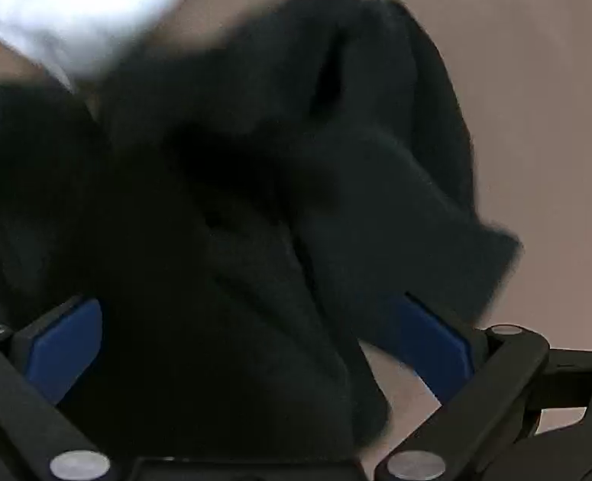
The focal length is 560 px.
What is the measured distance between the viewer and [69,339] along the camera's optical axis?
0.112m

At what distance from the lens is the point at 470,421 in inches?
2.85

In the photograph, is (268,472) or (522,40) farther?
(522,40)

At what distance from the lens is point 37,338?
0.099 m

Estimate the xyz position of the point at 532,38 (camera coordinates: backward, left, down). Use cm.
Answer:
(-36.7, -17.0, -13.9)

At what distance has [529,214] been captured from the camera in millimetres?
329

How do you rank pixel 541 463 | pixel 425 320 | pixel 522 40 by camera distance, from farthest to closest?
pixel 522 40, pixel 425 320, pixel 541 463

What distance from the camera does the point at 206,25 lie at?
1.389ft

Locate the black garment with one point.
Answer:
[223,178]

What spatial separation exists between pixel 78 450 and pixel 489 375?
0.197 feet

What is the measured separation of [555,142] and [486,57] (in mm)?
77

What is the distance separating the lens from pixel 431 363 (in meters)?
0.119

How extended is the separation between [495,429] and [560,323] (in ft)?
0.872

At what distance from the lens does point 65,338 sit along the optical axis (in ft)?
0.361

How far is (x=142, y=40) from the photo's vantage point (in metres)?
0.425

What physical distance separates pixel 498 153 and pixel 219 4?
246 millimetres

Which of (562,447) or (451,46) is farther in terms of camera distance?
(451,46)

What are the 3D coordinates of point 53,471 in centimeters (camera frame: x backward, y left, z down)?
(-5.8, 2.7, 2.7)
